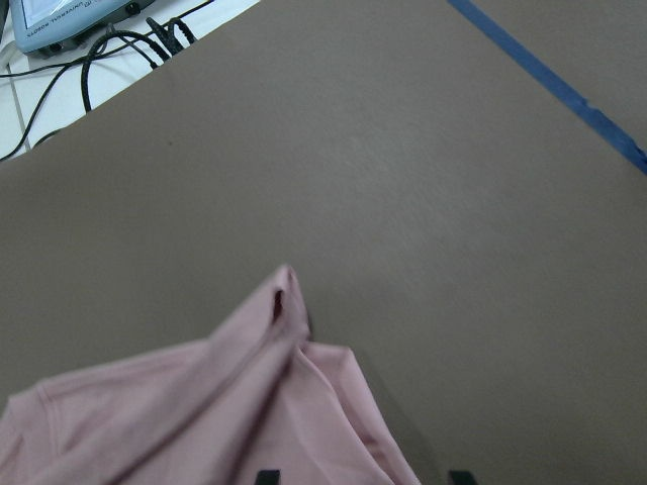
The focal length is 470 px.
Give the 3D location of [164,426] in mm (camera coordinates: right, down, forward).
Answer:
(-85, 98, 247)

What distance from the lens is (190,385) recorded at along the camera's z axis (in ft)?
0.827

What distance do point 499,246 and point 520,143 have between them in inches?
2.45

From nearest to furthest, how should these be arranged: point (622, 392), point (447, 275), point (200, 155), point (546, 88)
point (622, 392) → point (447, 275) → point (546, 88) → point (200, 155)

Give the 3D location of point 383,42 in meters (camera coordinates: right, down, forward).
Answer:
(0.040, -0.133, 0.314)

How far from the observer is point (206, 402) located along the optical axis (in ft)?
0.806

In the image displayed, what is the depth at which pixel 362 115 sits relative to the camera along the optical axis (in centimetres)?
29.5

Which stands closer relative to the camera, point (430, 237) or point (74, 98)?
point (430, 237)

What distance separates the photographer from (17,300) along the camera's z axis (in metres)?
0.309

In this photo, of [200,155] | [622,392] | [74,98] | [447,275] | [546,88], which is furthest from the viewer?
[74,98]

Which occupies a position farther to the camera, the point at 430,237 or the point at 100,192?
the point at 100,192

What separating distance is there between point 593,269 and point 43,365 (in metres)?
0.311

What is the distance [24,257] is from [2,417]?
106 mm

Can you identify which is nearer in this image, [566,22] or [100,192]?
[566,22]

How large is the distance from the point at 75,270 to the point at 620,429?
12.34 inches

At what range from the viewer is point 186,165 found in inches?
12.49

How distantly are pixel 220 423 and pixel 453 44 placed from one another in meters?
0.264

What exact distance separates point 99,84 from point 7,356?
364 mm

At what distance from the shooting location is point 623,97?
25.3 centimetres

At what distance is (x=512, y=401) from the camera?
0.209 metres

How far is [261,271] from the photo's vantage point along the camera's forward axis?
10.58 inches

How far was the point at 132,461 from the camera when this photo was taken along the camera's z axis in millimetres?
244

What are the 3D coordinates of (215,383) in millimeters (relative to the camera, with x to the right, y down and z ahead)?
(-58, 76, 249)
